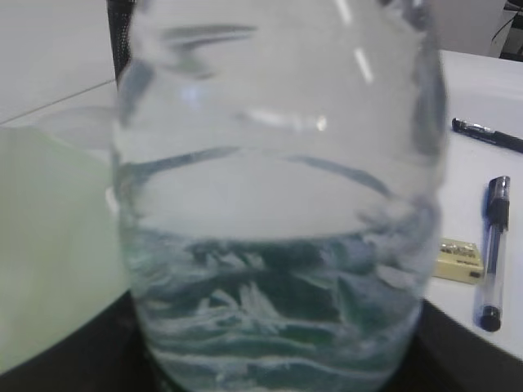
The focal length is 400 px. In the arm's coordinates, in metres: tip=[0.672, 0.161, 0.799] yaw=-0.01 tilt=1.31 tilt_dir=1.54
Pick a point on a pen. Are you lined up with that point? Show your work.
Pen: pixel (498, 202)
Where the gripper would land if lowered straight down: below the picture
Offset right in the picture ≈ 0.163 m
Offset up in the picture ≈ 0.138 m
Picture right, in the arm's axes = (cos(yaw), sin(yaw)) = (cos(-0.01), sin(-0.01)) = (1.000, -0.010)
Picture up, in the arm's axes = (-sin(yaw), cos(yaw)) = (0.010, 1.000)
Move = offset right · picture right + offset up · picture up = 0.163 · (1.000, -0.010) + 0.138 · (0.010, 1.000) = (0.164, 0.136) m
New position = tip + move = (0.672, 0.161) + (0.164, 0.136) = (0.836, 0.297) m
Length of the move = √(0.164² + 0.136²) = 0.213 m
Lined up (within 0.02 m)? 0.213 ≥ 0.02, so no
